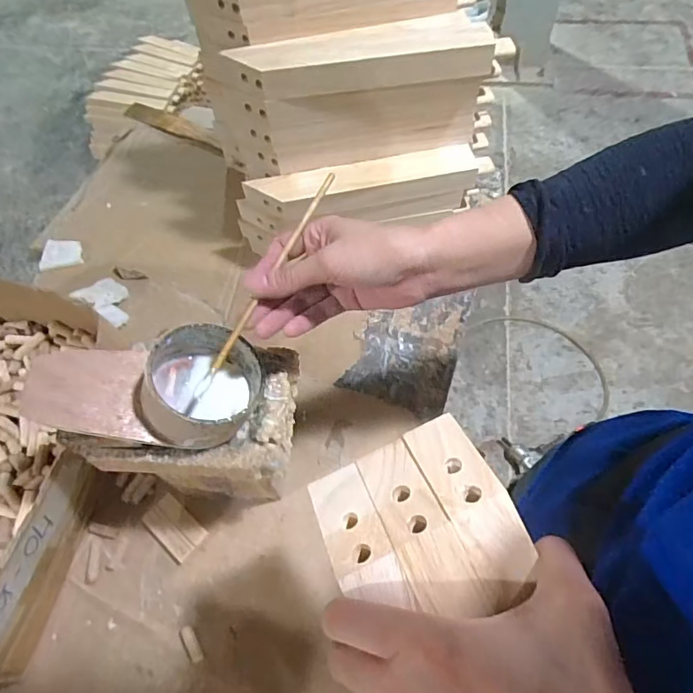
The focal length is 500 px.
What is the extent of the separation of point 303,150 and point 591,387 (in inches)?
47.88

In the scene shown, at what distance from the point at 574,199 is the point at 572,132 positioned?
206.5 cm

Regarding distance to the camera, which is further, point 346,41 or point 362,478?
point 346,41

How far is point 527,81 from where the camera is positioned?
84.32 inches

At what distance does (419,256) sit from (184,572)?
1.245ft

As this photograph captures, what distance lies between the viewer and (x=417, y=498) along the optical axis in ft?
0.83

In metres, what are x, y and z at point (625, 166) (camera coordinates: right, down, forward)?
(0.179, -0.116, 0.322)

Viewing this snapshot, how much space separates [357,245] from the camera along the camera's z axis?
0.33 metres

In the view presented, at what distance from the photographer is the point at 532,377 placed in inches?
58.11

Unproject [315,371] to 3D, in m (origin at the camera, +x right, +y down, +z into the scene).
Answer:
(-0.036, 0.030, 0.598)

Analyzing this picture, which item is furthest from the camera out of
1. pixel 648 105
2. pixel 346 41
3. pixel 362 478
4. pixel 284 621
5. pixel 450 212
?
pixel 648 105

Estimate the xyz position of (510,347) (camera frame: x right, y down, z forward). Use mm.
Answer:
(499, 4, 1531)

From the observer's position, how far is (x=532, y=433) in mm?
1381

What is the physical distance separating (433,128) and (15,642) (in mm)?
643

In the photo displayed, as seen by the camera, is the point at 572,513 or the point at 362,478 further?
the point at 572,513

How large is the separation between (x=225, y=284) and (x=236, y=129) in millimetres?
193

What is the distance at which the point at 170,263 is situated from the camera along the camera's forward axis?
69.4 cm

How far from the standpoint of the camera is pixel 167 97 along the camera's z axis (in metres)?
1.72

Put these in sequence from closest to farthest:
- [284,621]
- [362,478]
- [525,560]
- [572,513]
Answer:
[525,560] → [362,478] → [572,513] → [284,621]

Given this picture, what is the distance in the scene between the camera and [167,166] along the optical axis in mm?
797

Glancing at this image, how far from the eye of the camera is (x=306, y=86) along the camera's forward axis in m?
0.50

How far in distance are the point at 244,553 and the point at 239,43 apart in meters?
0.54

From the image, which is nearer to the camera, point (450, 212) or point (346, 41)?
point (346, 41)
